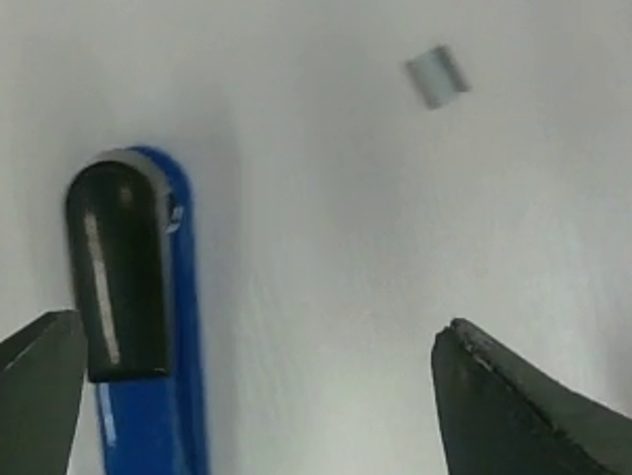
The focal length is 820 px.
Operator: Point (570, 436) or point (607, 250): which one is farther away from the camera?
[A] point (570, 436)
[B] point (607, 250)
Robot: B
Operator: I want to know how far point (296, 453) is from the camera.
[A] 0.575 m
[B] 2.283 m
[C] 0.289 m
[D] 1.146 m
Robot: C
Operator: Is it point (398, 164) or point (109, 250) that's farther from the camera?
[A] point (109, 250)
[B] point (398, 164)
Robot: B
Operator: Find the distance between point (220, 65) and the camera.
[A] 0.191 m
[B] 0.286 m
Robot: B
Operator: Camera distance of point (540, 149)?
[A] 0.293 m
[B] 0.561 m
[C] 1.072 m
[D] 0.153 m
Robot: A
